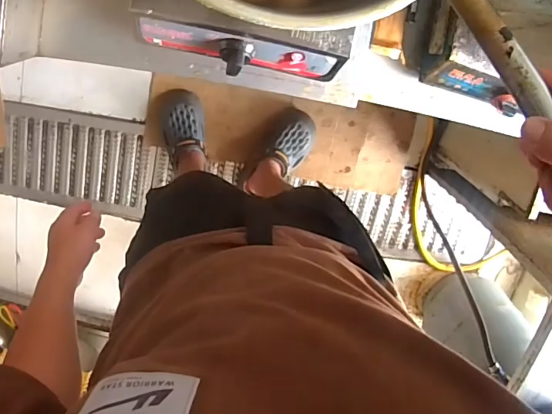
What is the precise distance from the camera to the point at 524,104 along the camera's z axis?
0.29 meters

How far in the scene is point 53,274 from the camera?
52.4 centimetres

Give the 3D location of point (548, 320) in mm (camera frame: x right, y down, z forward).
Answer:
(531, 225, 790)

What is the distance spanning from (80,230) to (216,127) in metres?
0.73

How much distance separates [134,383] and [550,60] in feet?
1.75

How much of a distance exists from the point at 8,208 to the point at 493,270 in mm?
1608

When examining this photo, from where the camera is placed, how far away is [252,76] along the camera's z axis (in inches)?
26.85

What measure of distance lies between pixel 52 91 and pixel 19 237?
1.619 ft

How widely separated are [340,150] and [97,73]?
27.86 inches

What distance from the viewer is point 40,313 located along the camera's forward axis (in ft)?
1.58

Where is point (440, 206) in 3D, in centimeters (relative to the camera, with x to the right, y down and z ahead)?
(53.0, 0.8, 146.2)

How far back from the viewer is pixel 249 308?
0.35 meters

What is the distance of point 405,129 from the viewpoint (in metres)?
1.33

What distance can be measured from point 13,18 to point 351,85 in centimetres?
50.0

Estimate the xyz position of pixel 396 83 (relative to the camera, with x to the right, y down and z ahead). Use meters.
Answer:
(0.216, -0.206, 0.795)

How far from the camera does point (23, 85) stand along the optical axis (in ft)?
3.85

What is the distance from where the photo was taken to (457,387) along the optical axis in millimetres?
268

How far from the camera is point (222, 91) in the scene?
4.181ft
